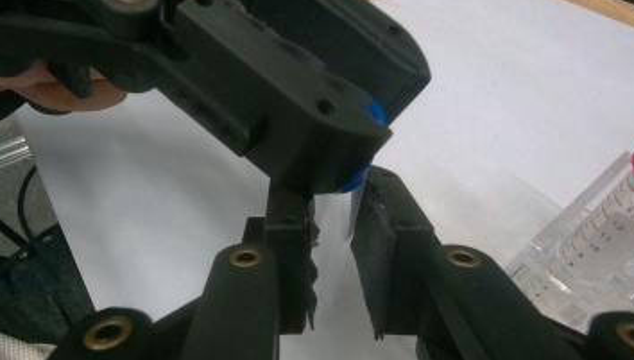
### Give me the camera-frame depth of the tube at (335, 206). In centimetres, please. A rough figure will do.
9 cm

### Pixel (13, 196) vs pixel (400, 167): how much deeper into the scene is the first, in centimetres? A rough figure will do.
72 cm

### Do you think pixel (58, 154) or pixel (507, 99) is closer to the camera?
pixel (58, 154)

